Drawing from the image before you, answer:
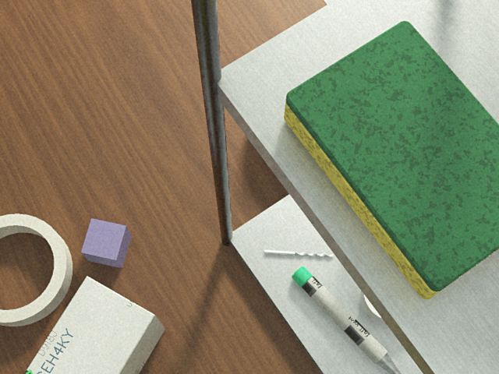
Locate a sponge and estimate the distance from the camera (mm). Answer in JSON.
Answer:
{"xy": [406, 154], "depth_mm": 319}

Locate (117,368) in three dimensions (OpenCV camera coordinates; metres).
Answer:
(-0.101, 0.138, 0.549)

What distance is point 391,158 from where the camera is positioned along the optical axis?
1.045ft

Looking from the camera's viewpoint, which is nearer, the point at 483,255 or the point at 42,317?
the point at 483,255

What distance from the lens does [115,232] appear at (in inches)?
24.91

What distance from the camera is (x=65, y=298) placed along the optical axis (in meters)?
0.646

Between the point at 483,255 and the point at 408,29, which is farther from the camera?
the point at 408,29

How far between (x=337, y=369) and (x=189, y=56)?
0.338 metres

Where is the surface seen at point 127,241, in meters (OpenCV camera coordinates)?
(-0.111, 0.050, 0.653)

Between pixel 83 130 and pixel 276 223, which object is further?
pixel 83 130

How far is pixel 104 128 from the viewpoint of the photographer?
27.57 inches

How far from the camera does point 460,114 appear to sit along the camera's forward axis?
0.326 meters

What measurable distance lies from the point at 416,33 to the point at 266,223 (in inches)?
13.20

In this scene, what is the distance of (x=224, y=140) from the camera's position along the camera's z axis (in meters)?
0.433

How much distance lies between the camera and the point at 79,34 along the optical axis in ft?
2.409

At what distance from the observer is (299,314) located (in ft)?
2.048

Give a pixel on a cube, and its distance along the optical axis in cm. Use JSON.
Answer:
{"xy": [106, 243], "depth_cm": 62.9}

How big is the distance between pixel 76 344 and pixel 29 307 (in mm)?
86

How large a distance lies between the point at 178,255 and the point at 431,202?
380 mm
